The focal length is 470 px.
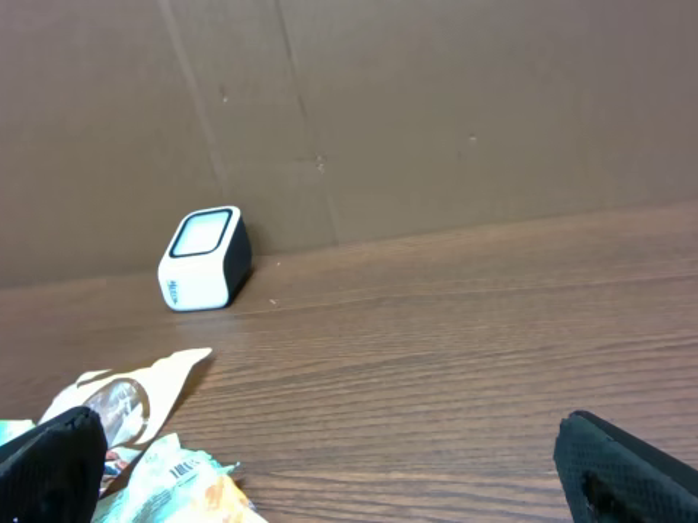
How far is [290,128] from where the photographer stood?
60.7 cm

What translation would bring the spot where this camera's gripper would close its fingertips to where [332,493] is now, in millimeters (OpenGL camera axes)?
(-8, -114, -206)

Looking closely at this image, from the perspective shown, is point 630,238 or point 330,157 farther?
point 330,157

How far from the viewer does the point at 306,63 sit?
56.6 centimetres

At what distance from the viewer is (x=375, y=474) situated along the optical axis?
0.31m

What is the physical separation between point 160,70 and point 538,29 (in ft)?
1.50

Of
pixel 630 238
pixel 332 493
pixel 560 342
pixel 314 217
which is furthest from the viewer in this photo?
pixel 314 217

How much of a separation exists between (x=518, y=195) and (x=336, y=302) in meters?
0.27

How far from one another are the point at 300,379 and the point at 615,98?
0.46 m

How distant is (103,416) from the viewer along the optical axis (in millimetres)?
379

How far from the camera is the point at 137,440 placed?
0.37 m

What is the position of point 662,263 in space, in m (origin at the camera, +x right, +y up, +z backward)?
(0.296, -0.002, -0.452)

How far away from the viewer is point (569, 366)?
358mm

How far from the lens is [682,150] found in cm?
54.2

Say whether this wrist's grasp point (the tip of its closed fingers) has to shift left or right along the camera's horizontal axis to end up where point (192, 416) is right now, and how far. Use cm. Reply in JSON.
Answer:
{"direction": "left", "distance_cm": 13.0}

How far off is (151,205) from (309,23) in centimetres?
35.1

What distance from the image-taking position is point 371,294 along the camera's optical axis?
52.0cm

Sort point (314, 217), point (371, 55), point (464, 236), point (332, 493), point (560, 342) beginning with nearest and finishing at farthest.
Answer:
1. point (332, 493)
2. point (560, 342)
3. point (371, 55)
4. point (464, 236)
5. point (314, 217)

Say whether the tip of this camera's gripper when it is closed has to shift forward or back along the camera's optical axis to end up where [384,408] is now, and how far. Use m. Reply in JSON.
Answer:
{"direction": "forward", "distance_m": 0.264}

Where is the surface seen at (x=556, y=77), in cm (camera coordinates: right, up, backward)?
(23.0, 20.5, -52.8)

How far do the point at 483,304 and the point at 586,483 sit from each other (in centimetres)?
38.0

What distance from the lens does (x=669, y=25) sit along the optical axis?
48.8 centimetres

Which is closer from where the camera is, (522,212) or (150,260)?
(522,212)

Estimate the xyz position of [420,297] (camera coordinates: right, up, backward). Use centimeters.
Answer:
(7.4, -3.7, -49.1)

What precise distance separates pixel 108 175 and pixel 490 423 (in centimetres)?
63.0

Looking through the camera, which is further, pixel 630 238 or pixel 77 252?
pixel 77 252

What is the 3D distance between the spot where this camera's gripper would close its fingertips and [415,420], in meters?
0.27
